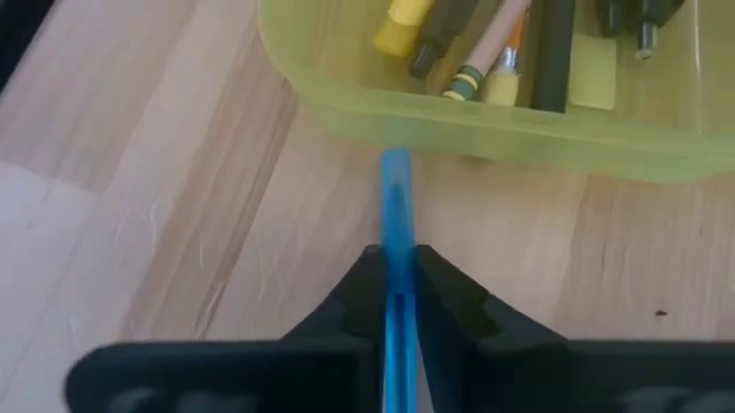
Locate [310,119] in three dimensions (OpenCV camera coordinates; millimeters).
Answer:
(-15, -23, 98)

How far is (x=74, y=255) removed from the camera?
0.302ft

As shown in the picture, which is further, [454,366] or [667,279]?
[667,279]

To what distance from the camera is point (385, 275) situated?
8.6 cm

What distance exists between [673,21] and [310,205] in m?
0.115

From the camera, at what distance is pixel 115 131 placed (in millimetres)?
96

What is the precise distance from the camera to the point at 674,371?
34 mm

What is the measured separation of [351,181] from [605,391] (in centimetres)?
7.1

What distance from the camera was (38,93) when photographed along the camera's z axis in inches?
3.83

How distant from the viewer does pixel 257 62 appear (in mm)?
99

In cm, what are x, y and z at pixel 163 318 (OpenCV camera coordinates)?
(-5.0, 2.8, 9.1)

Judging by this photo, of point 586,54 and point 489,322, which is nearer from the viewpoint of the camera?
point 489,322

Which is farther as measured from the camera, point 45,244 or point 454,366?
point 45,244

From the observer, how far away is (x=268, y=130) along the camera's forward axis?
97 millimetres

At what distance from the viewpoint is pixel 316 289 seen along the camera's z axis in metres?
0.093

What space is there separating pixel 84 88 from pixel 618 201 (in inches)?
5.73

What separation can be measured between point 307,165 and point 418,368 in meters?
0.058
